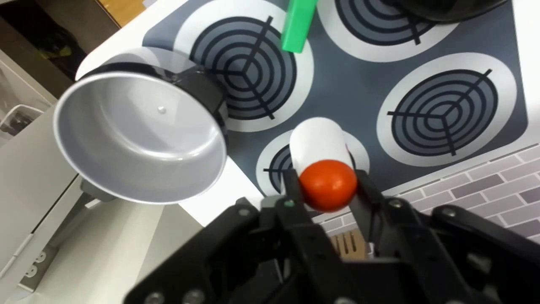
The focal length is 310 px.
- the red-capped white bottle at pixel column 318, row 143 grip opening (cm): 3.0
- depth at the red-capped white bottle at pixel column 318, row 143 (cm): 16.9
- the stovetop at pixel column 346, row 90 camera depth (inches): 10.5
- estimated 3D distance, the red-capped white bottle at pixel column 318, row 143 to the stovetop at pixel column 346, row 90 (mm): 116
